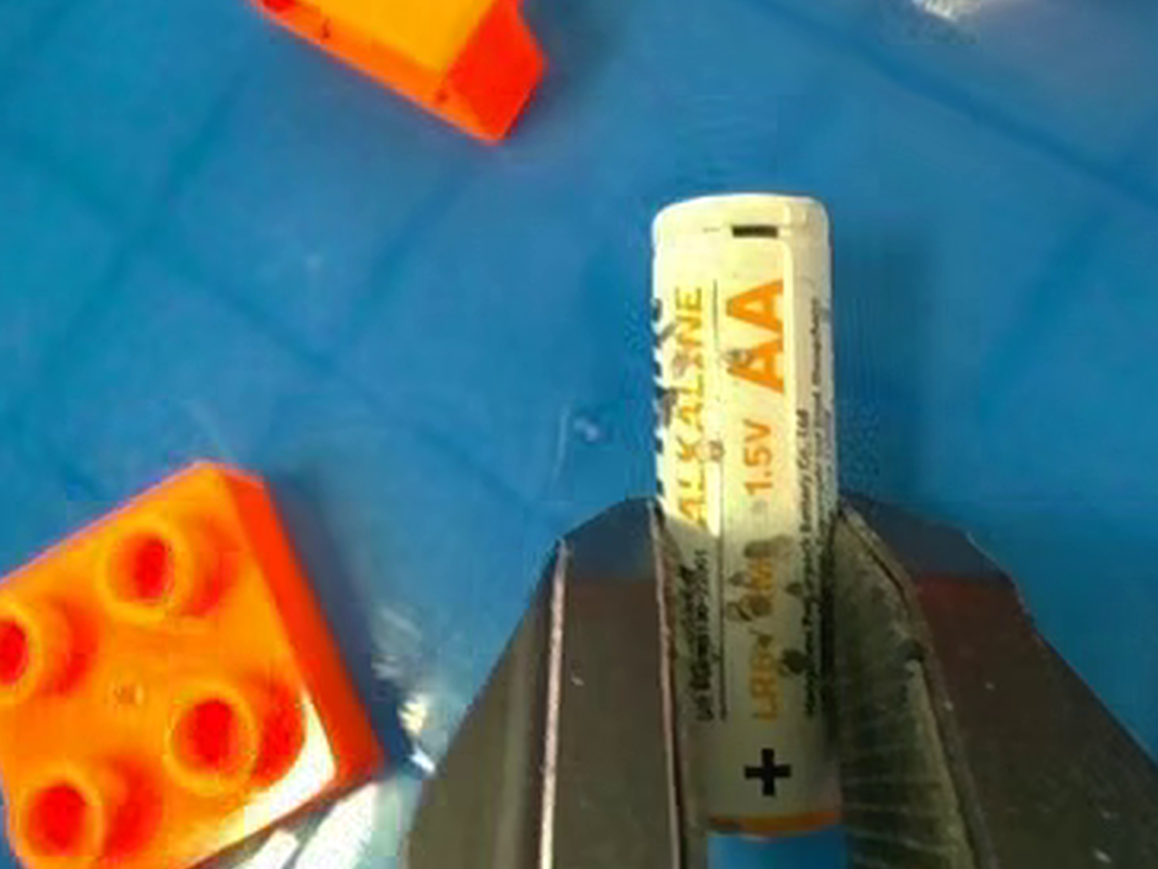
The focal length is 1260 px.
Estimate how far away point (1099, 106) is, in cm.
11.1
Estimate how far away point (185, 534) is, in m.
0.113
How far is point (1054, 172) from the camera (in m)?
0.111
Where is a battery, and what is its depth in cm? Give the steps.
Position in the image: (740, 261)
Edge pixels: (740, 194), (756, 831)
Size in the image = √((756 − 740)² + (831 − 194)²) = 637 px
Actual size ≈ 5.0 cm
Depth = focal length × actual size / size in the image = 1260 × 5.0 / 637 = 9.9 cm
